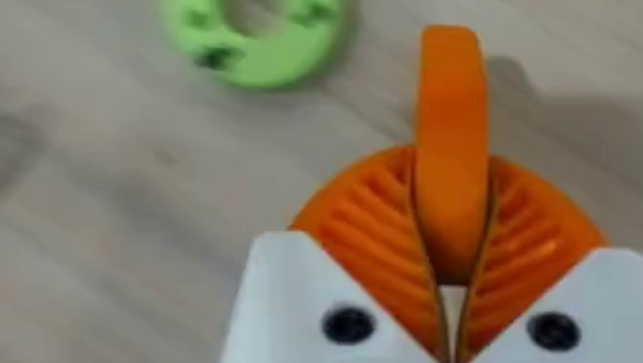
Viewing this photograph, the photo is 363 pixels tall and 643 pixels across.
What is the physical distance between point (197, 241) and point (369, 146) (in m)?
0.105

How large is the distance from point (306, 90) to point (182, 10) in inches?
2.80

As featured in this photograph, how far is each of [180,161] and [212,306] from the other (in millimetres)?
79

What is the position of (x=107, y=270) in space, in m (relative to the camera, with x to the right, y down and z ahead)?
(-0.112, 0.047, 0.401)

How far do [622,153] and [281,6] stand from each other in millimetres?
189

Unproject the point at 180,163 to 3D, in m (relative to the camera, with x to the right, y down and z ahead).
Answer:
(-0.073, -0.010, 0.385)

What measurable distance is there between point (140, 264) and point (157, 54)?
11.2cm

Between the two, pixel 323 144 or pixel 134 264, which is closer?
pixel 323 144

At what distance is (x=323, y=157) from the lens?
36.8 cm

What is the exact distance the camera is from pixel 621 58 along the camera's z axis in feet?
1.079

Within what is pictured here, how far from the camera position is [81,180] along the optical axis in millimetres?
398

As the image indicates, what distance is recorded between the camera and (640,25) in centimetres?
32.5

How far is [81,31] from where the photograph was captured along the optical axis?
0.388 meters

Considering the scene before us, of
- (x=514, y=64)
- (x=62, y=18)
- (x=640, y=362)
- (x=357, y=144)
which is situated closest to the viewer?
(x=640, y=362)

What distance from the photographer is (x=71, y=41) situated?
1.278 feet

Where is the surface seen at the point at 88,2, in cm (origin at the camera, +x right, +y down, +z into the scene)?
(-12.0, -9.4, 38.5)

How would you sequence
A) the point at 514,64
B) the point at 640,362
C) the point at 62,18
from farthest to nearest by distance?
1. the point at 62,18
2. the point at 514,64
3. the point at 640,362

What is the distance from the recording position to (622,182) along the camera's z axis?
0.335 meters

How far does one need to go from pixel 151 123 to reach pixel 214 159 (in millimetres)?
38

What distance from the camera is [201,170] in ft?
1.257

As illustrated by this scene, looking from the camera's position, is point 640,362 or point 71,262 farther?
point 71,262

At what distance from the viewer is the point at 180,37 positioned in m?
0.355

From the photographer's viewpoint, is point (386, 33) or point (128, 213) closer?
point (386, 33)
